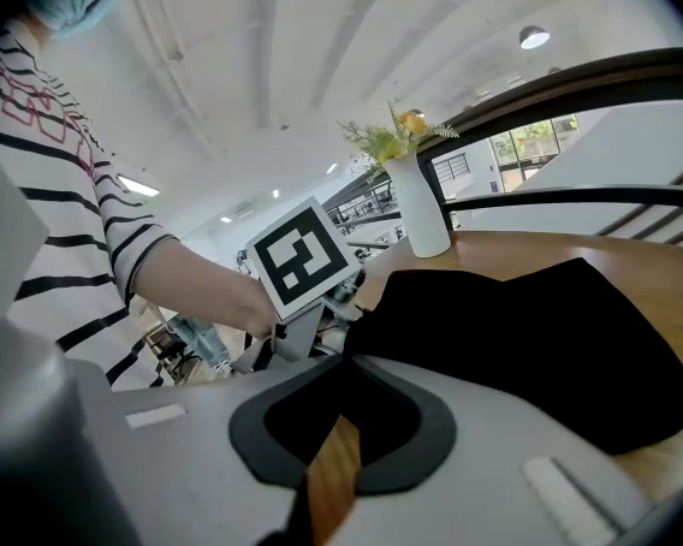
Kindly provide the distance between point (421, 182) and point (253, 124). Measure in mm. I'd say 5166 mm.
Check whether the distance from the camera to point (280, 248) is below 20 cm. yep
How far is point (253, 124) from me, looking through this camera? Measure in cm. Its depth is about 345.3 cm.
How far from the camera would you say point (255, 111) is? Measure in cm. I'd say 315.9 cm.
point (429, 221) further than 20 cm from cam yep
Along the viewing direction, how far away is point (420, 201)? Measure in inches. That's 14.5 in.
